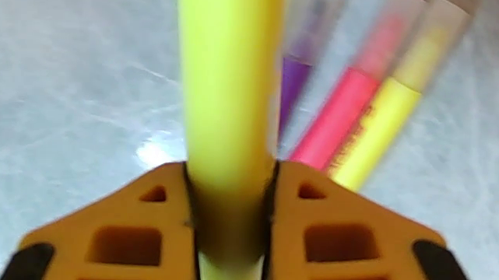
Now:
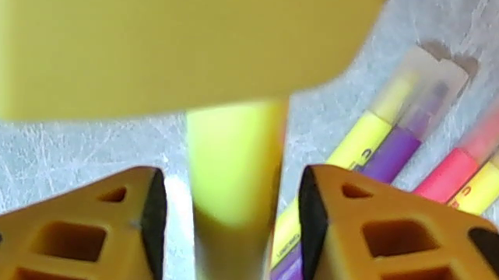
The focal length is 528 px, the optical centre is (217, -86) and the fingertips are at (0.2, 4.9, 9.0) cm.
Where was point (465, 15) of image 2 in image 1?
out of view
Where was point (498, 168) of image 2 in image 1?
[401, 82]
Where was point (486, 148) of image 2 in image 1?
[383, 63]
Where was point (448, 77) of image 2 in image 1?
out of view
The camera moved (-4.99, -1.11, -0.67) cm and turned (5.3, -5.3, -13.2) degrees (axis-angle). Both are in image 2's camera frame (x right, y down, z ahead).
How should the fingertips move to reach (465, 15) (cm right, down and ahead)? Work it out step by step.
Match in image 1: out of view, so can't triangulate
Depth by eye ≈ 21.9 cm
Right of the camera ≈ 11.4 cm
Down from the camera ≈ 4.7 cm
Offset = (right, down, depth) − fingertips = (11.4, 4.7, 21.9) − (0.2, 4.9, 9.0) = (11.2, -0.2, 12.9) cm
Is that point where the fingertips would close? no
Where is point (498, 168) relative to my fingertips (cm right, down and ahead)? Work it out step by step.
Match in image 1: (401, 82)
Lens distortion: too large to triangulate
Depth by eye ≈ 17.3 cm
Right of the camera ≈ 11.6 cm
Down from the camera ≈ 10.5 cm
Offset = (right, down, depth) − fingertips = (11.6, 10.5, 17.3) − (0.2, 4.9, 9.0) = (11.4, 5.6, 8.3) cm
Is that point where the fingertips would close? no
